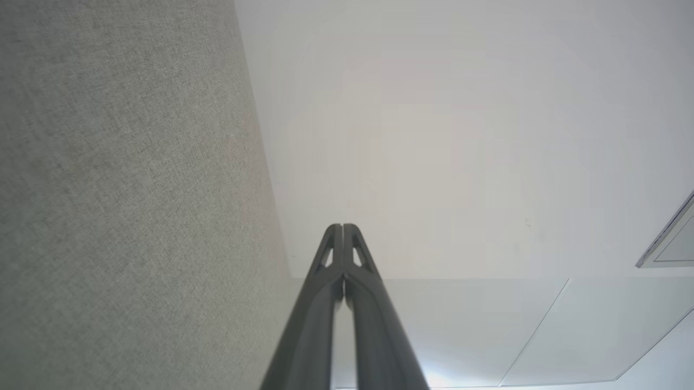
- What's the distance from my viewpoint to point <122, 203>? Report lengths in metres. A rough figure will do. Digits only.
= 0.16
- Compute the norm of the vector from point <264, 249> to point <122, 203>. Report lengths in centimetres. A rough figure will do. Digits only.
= 23
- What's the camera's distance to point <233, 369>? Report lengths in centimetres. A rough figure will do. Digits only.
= 27
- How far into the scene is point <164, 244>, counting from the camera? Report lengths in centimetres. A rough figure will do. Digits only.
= 19
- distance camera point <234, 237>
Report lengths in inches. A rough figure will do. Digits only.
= 11
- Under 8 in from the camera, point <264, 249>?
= no
